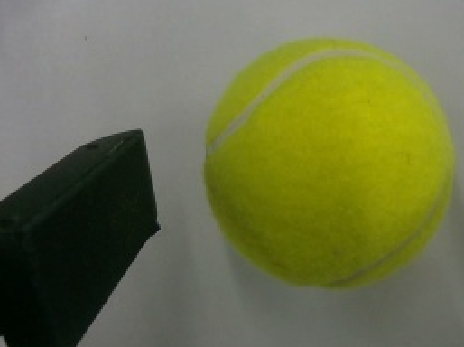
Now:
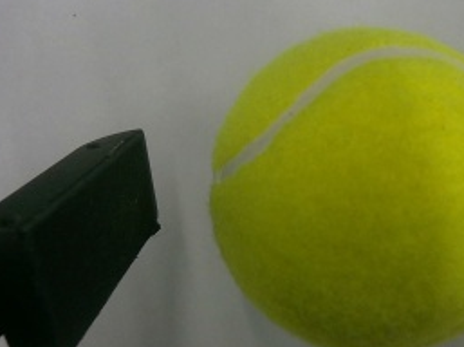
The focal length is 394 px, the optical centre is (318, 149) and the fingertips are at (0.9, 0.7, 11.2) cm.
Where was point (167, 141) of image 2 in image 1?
[165, 143]
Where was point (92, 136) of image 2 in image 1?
[94, 137]
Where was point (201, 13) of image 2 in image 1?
[195, 33]
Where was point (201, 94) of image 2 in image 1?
[194, 101]
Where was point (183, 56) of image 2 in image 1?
[179, 70]
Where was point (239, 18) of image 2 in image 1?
[227, 37]
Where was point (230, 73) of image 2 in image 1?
[219, 82]
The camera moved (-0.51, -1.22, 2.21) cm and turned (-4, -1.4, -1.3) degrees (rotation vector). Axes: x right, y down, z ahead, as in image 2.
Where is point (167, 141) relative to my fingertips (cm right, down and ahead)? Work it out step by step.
In image 1: (165, 143)
Lens distortion: small
With the camera's turn undone = (165, 143) rotated by (4, 1.4, 1.3) degrees = (176, 112)
Parallax in y = 112 − 141 = -29 px
Pixels from centre = 112 − 149 = -37 px
Depth = (focal length × move down − pixels from centre × move ahead) ÷ parallax = (394 × (-1.22) − (-37) × 2.21) ÷ (-29) = (-480.68 − (-81.77)) ÷ (-29) = -398.91 ÷ (-29) = 13.8 cm
Right of the camera = (x − centre x) × depth ÷ focal length = (167 − 318) × 13.8 ÷ 394 = -5.3 cm
Down from the camera = (y − centre y) × depth ÷ focal length = (141 − 149) × 13.8 ÷ 394 = -0.3 cm
From the fingertips = (right, down, depth) − fingertips = (-5.3, -0.3, 13.8) − (0.9, 0.7, 11.2) = (-6.2, -1.0, 2.6) cm
If I closed now, would that point be between the fingertips? no
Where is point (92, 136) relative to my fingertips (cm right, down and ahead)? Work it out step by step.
In image 1: (94, 137)
Lens distortion: small
With the camera's turn undone = (94, 137) rotated by (4, 1.4, 1.3) degrees = (106, 105)
Parallax in y = 105 − 136 = -31 px
Pixels from centre = 105 − 149 = -44 px
Depth = (focal length × move down − pixels from centre × move ahead) ÷ parallax = (394 × (-1.22) − (-44) × 2.21) ÷ (-31) = (-480.68 − (-97.24)) ÷ (-31) = -383.44 ÷ (-31) = 12.4 cm
Right of the camera = (x − centre x) × depth ÷ focal length = (92 − 318) × 12.4 ÷ 394 = -7.1 cm
Down from the camera = (y − centre y) × depth ÷ focal length = (136 − 149) × 12.4 ÷ 394 = -0.4 cm
From the fingertips = (right, down, depth) − fingertips = (-7.1, -0.4, 12.4) − (0.9, 0.7, 11.2) = (-8.0, -1.1, 1.2) cm
If I closed now, would that point be between the fingertips? no
